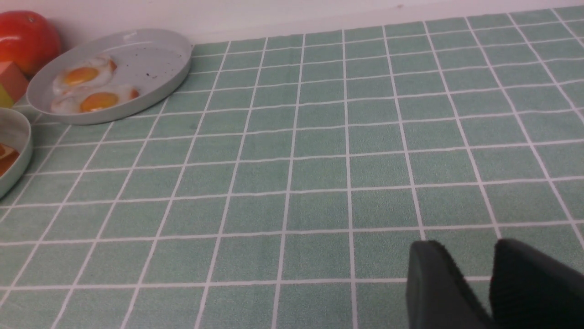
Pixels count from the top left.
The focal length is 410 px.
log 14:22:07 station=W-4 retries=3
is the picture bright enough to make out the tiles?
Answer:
yeah, the lighting is fairly even and the tile lines are easy to see.
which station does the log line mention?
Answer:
the log line says the station is W-4.
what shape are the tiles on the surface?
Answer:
square, or close to it
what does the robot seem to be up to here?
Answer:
probably handling toy food
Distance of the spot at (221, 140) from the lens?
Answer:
Around 15.2 inches.
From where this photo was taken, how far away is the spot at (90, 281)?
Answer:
I'd say 11.4 inches.
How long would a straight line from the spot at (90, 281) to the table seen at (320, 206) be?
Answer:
Straight line: 6.7 inches.
